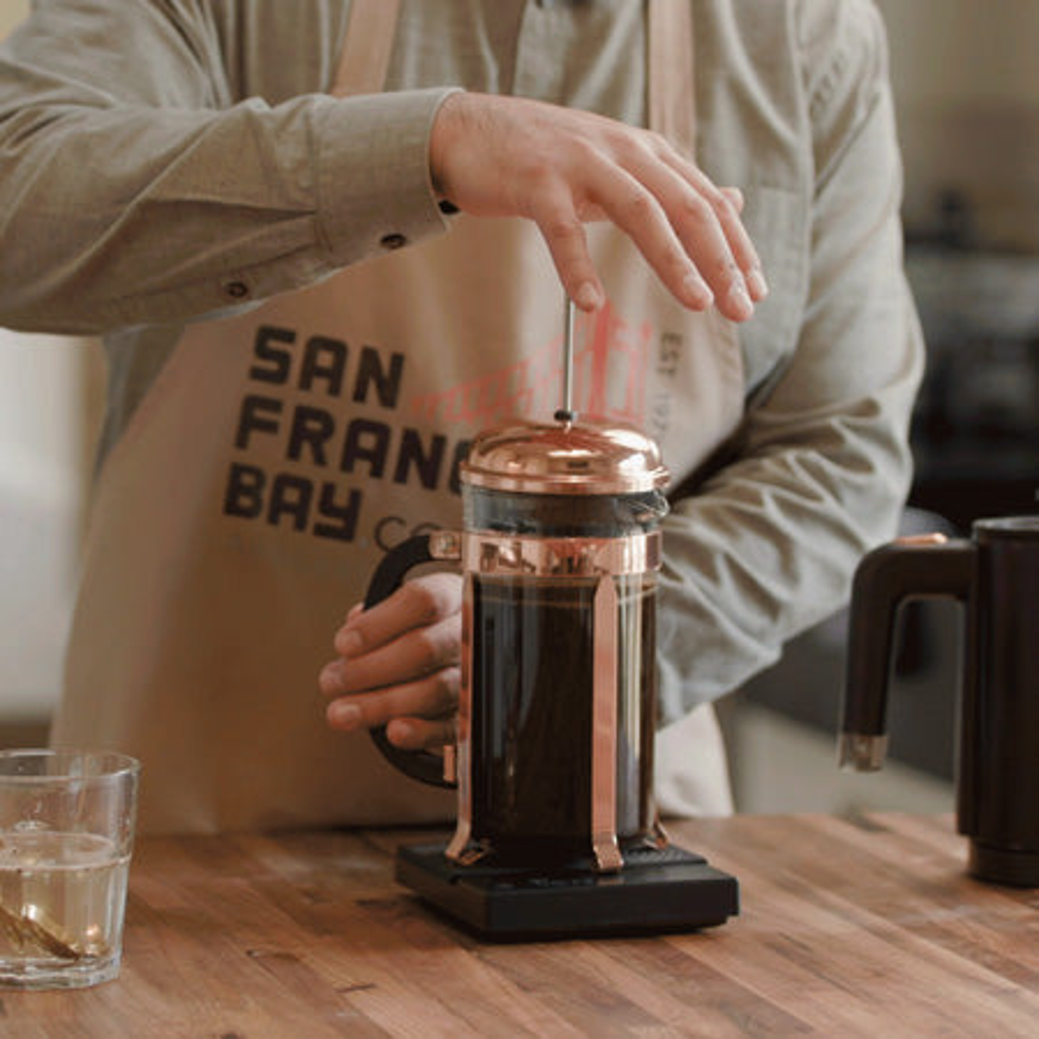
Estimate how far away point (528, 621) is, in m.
1.664
